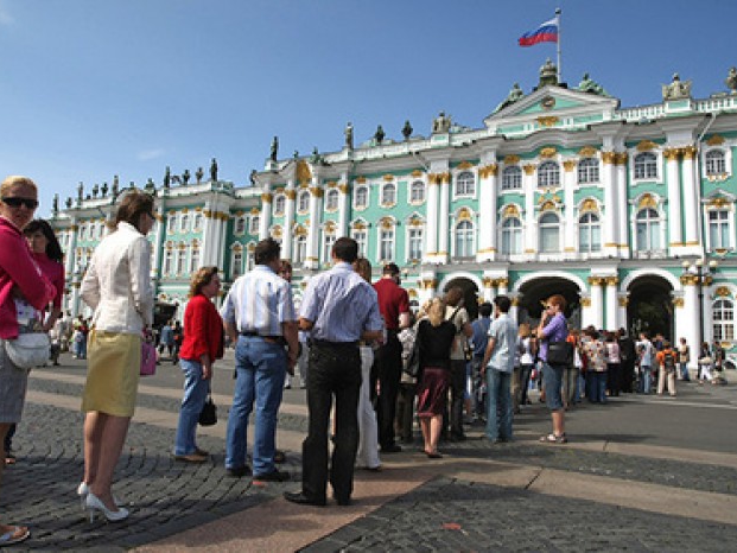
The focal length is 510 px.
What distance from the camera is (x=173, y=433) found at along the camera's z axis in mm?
6225

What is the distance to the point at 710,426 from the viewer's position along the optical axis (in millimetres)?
9247

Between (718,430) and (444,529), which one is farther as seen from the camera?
(718,430)

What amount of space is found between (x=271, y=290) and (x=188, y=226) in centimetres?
4281

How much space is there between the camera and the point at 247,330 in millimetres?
4482

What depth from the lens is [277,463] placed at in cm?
513

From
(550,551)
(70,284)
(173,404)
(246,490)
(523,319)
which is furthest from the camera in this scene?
(70,284)

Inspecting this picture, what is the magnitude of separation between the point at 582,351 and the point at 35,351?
12.5 m

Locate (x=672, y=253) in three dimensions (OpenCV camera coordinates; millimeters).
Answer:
(15351, -1174, 26296)

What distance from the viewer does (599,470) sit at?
5.46 meters

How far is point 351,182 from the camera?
1433 inches

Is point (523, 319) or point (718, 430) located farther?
point (523, 319)

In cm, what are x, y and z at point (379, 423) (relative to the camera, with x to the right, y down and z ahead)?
(13, 177, 618)

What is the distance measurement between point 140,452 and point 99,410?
7.00ft

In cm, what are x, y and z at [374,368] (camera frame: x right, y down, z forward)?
(7, 107, 595)

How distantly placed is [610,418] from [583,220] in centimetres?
2095

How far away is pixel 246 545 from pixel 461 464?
117 inches

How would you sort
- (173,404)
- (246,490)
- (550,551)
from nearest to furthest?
1. (550,551)
2. (246,490)
3. (173,404)

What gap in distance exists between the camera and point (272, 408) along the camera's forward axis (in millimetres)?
4368

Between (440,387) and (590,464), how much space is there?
5.96ft

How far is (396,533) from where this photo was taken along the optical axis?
11.1 ft

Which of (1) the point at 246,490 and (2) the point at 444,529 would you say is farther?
(1) the point at 246,490

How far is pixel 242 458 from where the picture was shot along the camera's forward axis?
4489 mm
